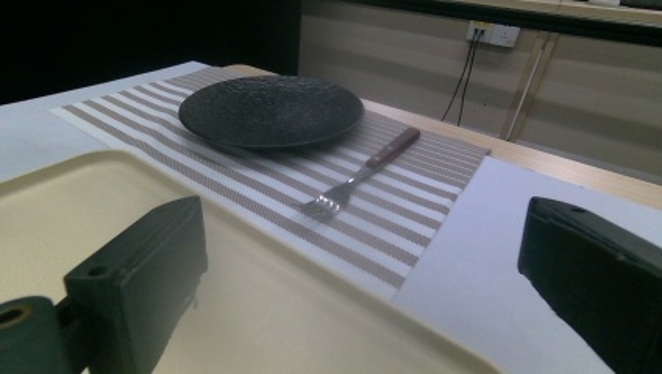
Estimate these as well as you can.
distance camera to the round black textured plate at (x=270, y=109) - 16.3 inches
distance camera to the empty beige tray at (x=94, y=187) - 10.9 inches
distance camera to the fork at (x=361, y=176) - 12.4 inches
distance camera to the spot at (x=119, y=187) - 11.0 inches
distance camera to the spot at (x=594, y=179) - 14.3 inches
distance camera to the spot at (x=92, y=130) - 14.3 inches
